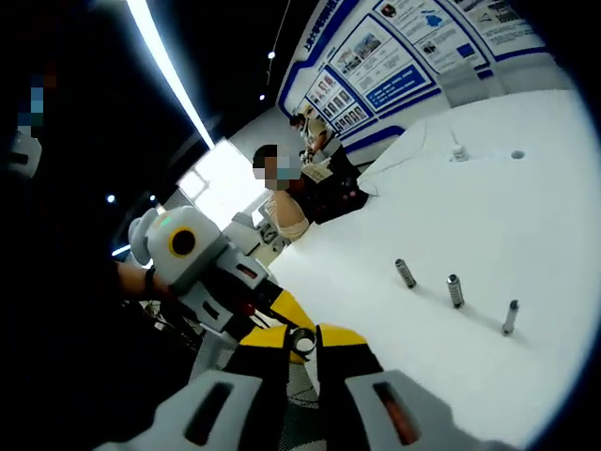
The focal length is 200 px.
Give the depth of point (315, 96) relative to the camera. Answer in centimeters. roughly 295.0 cm
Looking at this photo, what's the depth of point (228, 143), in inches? roughly 157.9 in
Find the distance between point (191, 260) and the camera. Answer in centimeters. roughly 15.3 cm
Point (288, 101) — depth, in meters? roughly 3.669 m
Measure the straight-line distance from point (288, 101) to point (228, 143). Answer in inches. roughly 66.0 in
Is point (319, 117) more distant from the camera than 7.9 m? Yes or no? no
